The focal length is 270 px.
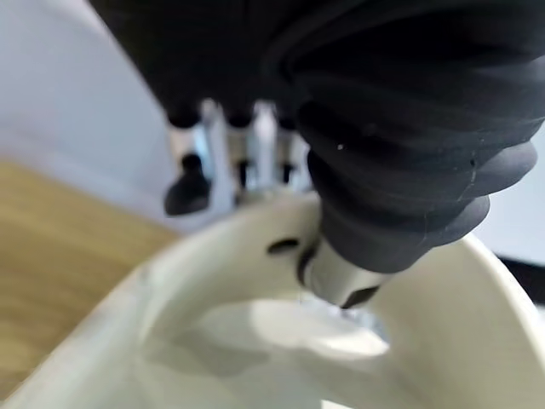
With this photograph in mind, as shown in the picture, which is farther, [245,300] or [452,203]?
[245,300]

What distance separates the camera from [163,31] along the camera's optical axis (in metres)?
0.071

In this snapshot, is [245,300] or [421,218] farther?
[245,300]

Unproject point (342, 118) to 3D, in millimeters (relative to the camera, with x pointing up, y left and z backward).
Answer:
(27, -17, -72)

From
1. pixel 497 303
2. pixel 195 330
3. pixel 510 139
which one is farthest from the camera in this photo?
pixel 195 330

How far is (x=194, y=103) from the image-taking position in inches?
3.92

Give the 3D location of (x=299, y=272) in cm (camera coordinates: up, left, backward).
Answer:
(-3.1, -1.2, -15.7)

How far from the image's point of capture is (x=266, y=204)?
0.117 metres

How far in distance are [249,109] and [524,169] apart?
8.7 cm

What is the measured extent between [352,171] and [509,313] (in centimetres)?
10.9

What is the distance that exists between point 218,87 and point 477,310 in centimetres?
15.1

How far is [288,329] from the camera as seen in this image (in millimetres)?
184

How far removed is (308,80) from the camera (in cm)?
7.0

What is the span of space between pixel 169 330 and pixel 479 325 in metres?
0.159

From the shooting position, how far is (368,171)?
0.232 ft

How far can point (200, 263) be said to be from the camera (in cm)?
12.2

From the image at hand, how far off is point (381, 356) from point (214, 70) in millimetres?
207

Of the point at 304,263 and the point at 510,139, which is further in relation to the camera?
the point at 304,263

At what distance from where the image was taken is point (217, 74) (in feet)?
0.274

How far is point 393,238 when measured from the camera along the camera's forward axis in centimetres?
9.0

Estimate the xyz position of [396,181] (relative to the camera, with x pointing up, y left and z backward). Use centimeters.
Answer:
(1.0, -3.1, -6.9)

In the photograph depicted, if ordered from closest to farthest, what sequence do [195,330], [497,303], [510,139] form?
[510,139], [497,303], [195,330]

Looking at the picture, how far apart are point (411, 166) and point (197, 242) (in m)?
0.082
